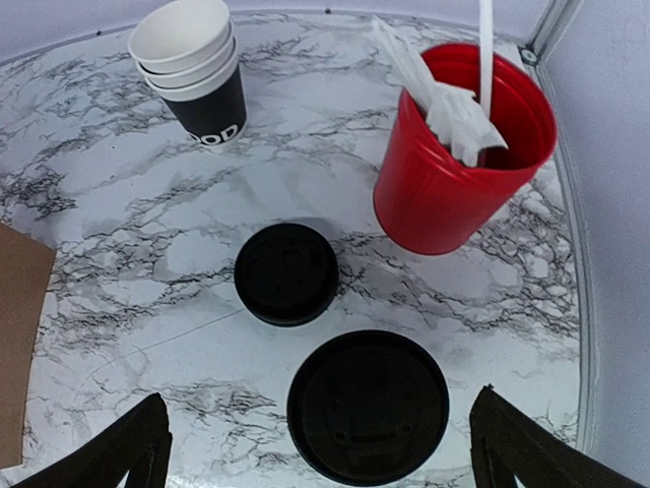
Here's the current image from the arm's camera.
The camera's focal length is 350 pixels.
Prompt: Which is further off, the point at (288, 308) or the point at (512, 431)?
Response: point at (288, 308)

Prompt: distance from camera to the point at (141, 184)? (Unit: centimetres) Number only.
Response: 34.4

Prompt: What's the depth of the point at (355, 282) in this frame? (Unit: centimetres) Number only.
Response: 30.5

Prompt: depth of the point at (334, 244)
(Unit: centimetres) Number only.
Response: 31.7

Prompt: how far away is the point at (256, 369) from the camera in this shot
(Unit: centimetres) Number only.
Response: 28.1

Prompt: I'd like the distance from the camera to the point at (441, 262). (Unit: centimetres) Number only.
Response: 30.8

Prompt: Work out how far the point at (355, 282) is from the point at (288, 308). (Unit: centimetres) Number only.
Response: 6.8

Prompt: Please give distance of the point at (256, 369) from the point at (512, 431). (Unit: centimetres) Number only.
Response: 24.2

